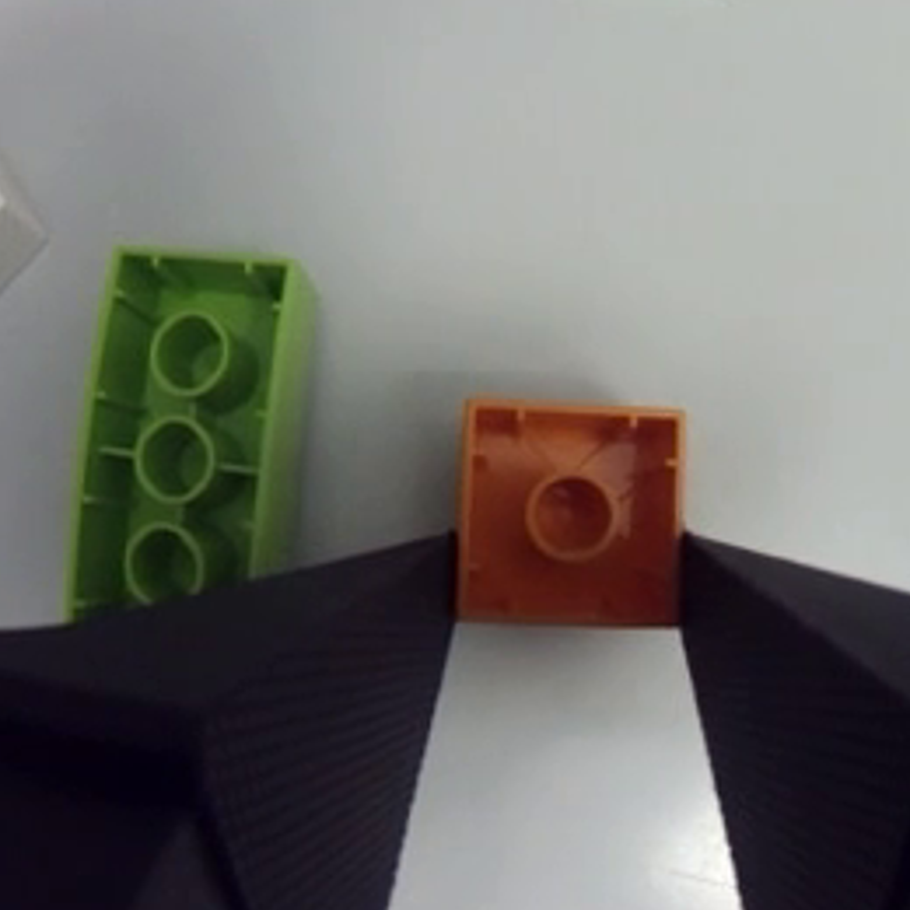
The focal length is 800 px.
**Quick check: the orange brick at (575, 470) wider than 1.6 centimetres?**
Yep

**Depth of the orange brick at (575, 470) from the viewer? Give it in cm.**
10.9

